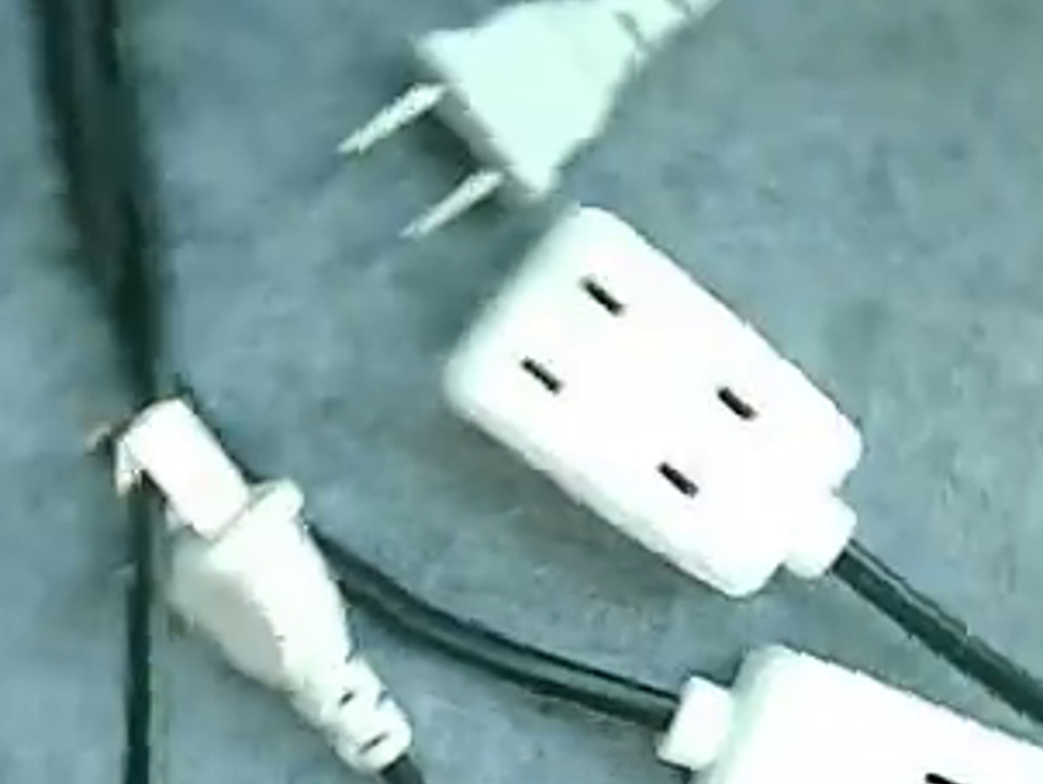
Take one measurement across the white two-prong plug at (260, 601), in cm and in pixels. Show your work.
Physical span ≈ 4.7 cm
Opposite edges: (166, 403), (325, 737)
Span in pixels = sqrt((325 - 166)^2 + (737 - 403)^2) = 370 px
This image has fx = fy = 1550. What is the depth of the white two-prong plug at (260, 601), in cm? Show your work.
Distance = focal length * physical span / span in pixels = 1550 * 4.7 / 370 = 19.7 cm
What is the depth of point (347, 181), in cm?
20.1
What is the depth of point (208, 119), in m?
0.195
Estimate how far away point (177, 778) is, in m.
0.203
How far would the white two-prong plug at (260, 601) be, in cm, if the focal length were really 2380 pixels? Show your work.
Distance = focal length * physical span / span in pixels = 2380 * 4.7 / 370 = 30.2 cm
